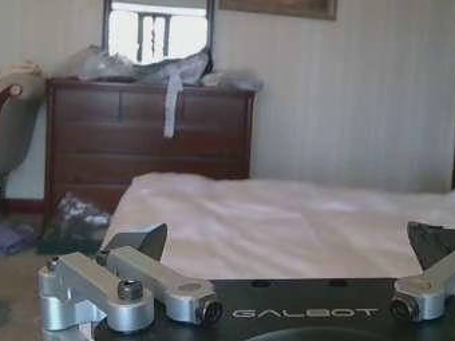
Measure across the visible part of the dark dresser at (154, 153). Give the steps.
Real size: about 115.0 cm
Endpoints: (48, 150), (250, 156)
Apparent size = sqrt((250 - 48)^2 + (156 - 150)^2) = 202 px
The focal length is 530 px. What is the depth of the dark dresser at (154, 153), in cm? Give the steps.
Distance from the camera = focal length * real size / apparent size = 530 * 115.0 / 202 = 301.7 cm
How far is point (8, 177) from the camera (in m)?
3.402
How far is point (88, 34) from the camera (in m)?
3.428
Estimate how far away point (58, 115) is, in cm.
295.2
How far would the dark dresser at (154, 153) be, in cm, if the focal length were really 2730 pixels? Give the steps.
Distance from the camera = focal length * real size / apparent size = 2730 * 115.0 / 202 = 1554.2 cm
